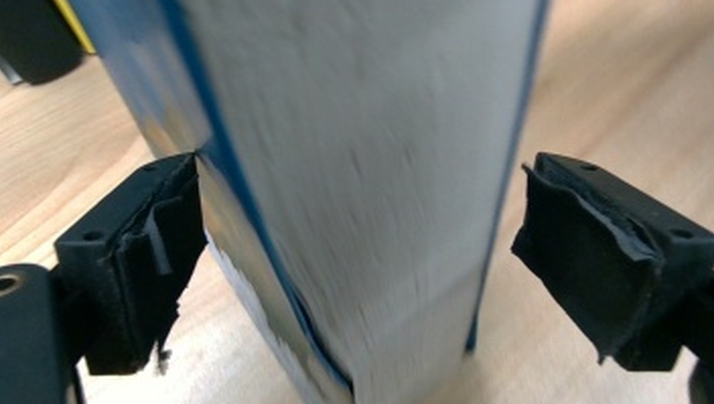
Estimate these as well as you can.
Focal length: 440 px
Tell me how far into the scene pixel (222, 374) sits, measured from the camera. In millimetres, please. A rough figure will do. Just the number. -> 140
i need the depth for pixel (25, 139)
In millimetres, please. A rough figure will do. Just the number. -> 223
pixel (682, 61) further from lens than pixel (654, 248) -> yes
Looking at this photo, what's the depth of pixel (459, 394) in millimetres? A rough figure will do. Just the number. -> 132
What's the distance from my viewpoint to pixel (171, 289) in millimetres? A rough figure will do. Just the number. -> 78
Can you tell how far pixel (110, 289) is from the camera in millimetres? A rough figure will do. Just the number. -> 63
What is the Euclidean distance between pixel (25, 139) and pixel (459, 394) in millimetres? A rough figure will do. Just the number. -> 243
